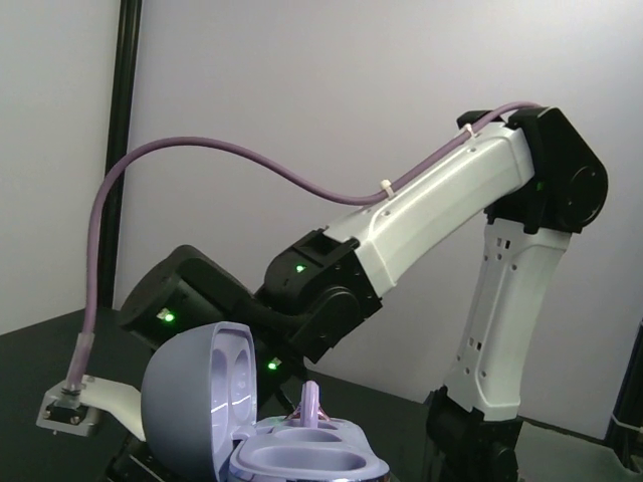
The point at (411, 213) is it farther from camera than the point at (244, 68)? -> nope
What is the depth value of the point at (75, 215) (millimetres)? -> 877
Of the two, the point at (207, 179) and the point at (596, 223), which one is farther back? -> point at (207, 179)
